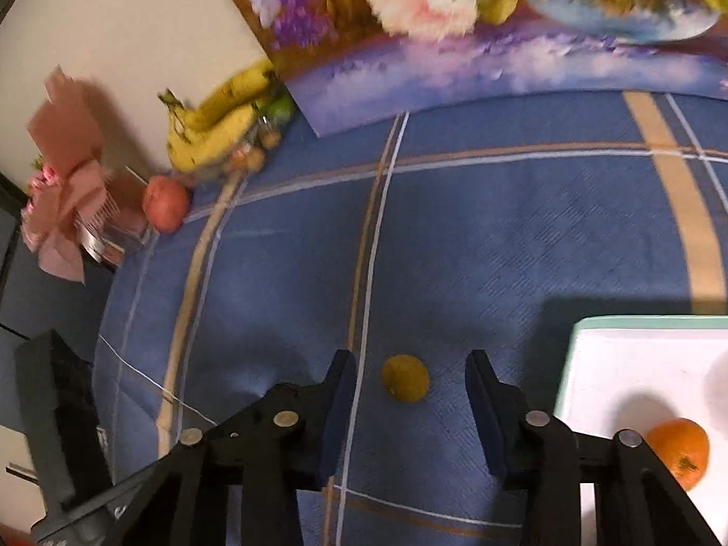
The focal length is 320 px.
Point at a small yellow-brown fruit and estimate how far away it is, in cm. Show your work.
Position in the image: (405, 378)
Edge pixels: (380, 378), (430, 378)
Apparent size = 430 - 380 = 50 px
Real size ≈ 2.5 cm
Depth = focal length × real size / apparent size = 320 × 2.5 / 50 = 16.0 cm
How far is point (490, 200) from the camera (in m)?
0.191
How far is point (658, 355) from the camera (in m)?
0.120
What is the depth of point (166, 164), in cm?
45.9
